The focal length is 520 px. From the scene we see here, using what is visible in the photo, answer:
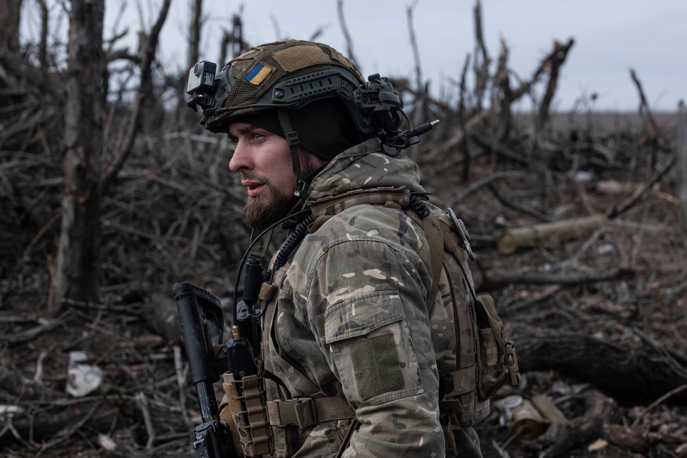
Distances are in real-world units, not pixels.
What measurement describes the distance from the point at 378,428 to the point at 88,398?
3028mm

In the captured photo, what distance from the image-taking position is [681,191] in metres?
6.35

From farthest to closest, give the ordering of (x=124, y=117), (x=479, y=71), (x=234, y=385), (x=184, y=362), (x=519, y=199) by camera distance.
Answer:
(x=479, y=71)
(x=519, y=199)
(x=124, y=117)
(x=184, y=362)
(x=234, y=385)

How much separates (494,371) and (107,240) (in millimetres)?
5031

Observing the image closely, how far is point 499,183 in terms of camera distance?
1075cm

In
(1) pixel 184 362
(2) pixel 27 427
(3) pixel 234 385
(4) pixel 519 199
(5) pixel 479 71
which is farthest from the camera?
(5) pixel 479 71

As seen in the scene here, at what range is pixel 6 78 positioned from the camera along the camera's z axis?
258 inches

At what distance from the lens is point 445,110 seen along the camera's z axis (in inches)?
494

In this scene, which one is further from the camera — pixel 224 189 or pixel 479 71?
pixel 479 71

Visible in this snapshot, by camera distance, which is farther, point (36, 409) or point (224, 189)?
point (224, 189)

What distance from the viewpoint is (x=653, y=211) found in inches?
353

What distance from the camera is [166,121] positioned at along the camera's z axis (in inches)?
341

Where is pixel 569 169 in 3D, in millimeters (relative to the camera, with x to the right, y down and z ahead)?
(5039, -1324, 11594)

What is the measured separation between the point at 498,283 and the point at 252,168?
3.95m

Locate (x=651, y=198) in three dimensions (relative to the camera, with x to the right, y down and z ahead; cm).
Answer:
(566, -55, 953)

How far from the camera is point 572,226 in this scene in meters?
7.62

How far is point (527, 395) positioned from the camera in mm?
3895

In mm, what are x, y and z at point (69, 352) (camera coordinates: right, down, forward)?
(-2221, 999, 4211)

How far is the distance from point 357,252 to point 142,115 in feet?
12.8

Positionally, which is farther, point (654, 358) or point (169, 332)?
point (169, 332)

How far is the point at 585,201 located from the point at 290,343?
749cm

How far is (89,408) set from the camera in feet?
11.3

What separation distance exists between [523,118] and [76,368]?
13704 millimetres
